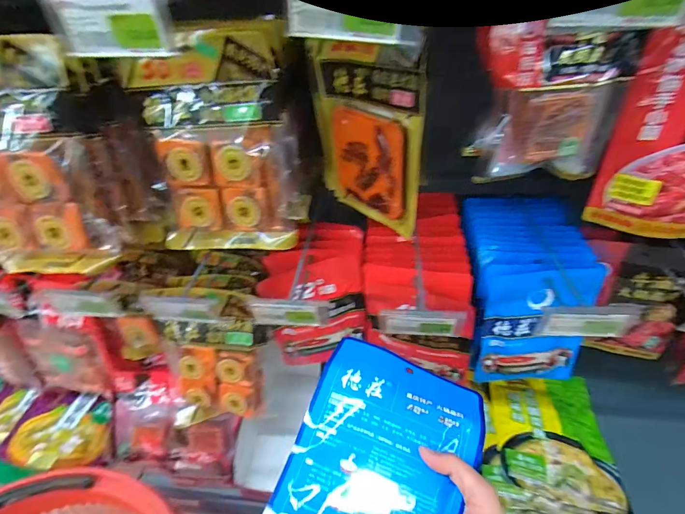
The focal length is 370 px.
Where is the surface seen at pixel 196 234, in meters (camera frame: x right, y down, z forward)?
(-0.199, -0.031, 0.500)

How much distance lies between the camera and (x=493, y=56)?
337mm

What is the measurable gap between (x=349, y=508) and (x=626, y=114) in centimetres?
49.0

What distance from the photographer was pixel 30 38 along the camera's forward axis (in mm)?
333

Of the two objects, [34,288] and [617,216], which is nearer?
[617,216]

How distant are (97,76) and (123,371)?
1.542ft

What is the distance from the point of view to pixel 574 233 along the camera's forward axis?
544 millimetres

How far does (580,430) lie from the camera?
668 millimetres

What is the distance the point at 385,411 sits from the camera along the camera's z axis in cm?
33.4

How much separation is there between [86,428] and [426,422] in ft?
2.19

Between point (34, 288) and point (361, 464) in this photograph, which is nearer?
point (361, 464)

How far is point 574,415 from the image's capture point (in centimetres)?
69.0

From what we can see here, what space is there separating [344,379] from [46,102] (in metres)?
0.39

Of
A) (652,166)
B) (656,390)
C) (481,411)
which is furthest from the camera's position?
(656,390)

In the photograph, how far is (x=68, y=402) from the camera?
2.315 feet

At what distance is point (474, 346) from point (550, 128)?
0.34 metres

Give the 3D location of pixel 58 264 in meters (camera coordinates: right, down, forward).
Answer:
(-0.331, 0.009, 0.427)

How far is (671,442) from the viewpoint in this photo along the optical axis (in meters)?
0.81

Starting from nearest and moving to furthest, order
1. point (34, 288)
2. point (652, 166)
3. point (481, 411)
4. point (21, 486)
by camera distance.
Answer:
point (481, 411) < point (652, 166) < point (21, 486) < point (34, 288)

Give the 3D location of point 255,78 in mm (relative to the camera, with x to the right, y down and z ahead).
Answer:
(-92, -189, 389)

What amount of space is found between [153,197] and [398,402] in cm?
41.6

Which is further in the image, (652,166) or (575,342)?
(575,342)

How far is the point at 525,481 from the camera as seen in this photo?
1.853 feet
